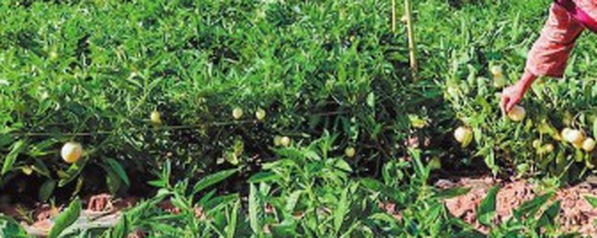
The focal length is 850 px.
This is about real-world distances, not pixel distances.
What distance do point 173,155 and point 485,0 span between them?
517cm

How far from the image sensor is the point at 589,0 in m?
2.18

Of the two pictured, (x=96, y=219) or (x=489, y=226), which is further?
(x=96, y=219)

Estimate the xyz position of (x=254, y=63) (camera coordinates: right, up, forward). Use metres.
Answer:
(-0.19, 0.24, 3.65)

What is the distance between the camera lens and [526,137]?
3.15 metres

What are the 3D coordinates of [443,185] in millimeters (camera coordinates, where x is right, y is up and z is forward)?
(563, -259, 3282)

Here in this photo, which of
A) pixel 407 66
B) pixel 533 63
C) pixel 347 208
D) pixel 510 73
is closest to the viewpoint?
pixel 347 208

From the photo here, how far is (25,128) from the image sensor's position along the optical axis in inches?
116

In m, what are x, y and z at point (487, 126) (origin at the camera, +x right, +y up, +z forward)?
(0.72, -0.03, 3.20)

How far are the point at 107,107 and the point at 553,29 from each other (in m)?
1.57

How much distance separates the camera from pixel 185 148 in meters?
3.32

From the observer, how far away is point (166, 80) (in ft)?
10.8

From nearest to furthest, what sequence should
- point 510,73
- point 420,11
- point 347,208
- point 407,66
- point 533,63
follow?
point 347,208 < point 533,63 < point 510,73 < point 407,66 < point 420,11

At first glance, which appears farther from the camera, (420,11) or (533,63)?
(420,11)

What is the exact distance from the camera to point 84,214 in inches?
119

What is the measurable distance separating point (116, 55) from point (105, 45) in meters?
0.35

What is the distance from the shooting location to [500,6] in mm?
6647

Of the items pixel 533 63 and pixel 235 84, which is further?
pixel 235 84

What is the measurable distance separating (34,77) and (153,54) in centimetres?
92

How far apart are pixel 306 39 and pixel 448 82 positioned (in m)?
0.87

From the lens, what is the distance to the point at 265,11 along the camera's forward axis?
5.30 metres

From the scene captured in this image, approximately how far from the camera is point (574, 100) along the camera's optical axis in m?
3.06

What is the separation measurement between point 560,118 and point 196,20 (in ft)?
7.21
